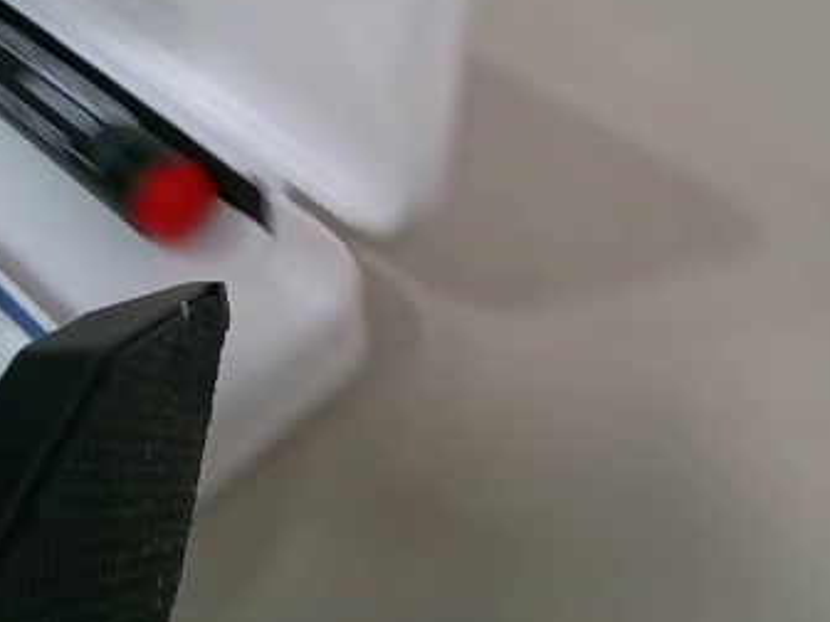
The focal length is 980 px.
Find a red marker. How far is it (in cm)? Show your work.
Position in the image: (53, 104)
Endpoints: (13, 124), (60, 64)
Size in the image = √((60 - 13)² + (124 - 64)²) = 76 px
True size ≈ 1.7 cm
Depth = focal length × true size / size in the image = 980 × 1.7 / 76 = 21.9 cm
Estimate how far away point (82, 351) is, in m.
0.07
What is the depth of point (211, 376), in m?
0.10
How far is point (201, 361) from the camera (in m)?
0.10
